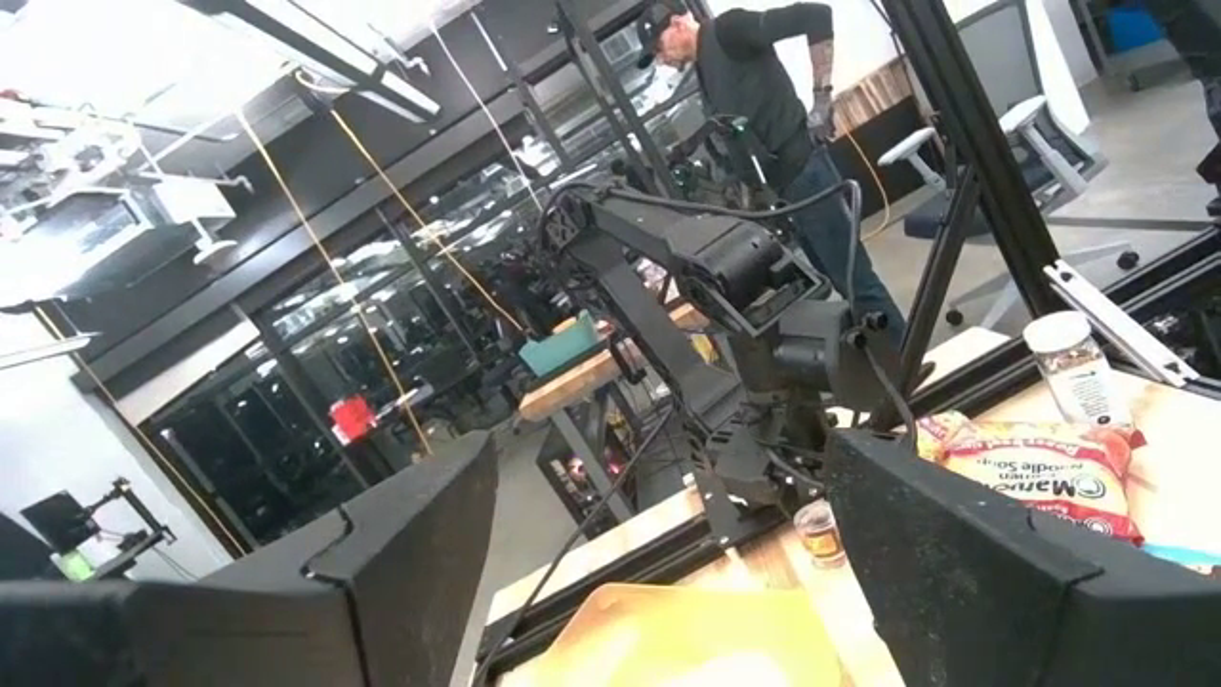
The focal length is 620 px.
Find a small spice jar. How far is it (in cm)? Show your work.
Position in the image: (815, 518)
Endpoints: (807, 504), (832, 566)
Size in pixels = √((832 - 807)² + (566 - 504)²) = 67 px
True size ≈ 6.1 cm
Distance from the camera = focal length × true size / size in pixels = 620 × 6.1 / 67 = 56.4 cm
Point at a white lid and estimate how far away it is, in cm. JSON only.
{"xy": [1057, 331], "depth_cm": 51.7}
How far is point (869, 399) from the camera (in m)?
0.437
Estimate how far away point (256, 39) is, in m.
2.198
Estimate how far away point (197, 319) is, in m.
4.327
